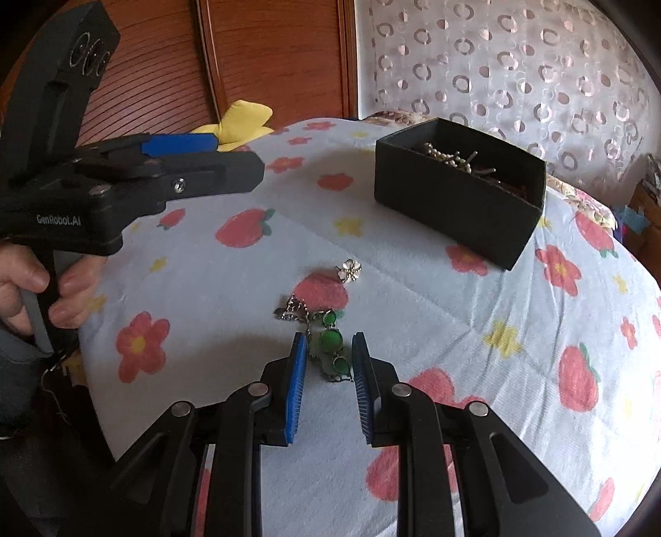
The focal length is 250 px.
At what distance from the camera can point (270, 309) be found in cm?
15.0

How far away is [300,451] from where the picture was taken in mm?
97

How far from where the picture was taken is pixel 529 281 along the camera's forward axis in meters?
0.147

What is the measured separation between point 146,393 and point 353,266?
6.16 inches

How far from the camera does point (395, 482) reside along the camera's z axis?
8.4 cm

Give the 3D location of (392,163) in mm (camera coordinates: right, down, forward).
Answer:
(47, -85, 171)

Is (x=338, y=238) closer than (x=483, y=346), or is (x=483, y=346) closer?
(x=483, y=346)

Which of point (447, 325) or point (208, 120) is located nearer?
point (447, 325)

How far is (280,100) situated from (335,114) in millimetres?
373

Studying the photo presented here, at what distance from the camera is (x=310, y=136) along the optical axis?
0.337 m

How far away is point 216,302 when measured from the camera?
0.155 metres

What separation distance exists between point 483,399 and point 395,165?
164 millimetres

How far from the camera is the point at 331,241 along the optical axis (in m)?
0.183

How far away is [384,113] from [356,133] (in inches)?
41.95

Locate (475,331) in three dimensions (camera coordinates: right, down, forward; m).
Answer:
(0.085, 0.031, 0.129)

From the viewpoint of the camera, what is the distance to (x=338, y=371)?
119mm

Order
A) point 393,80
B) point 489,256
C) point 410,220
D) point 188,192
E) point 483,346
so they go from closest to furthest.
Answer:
point 188,192 → point 483,346 → point 489,256 → point 410,220 → point 393,80
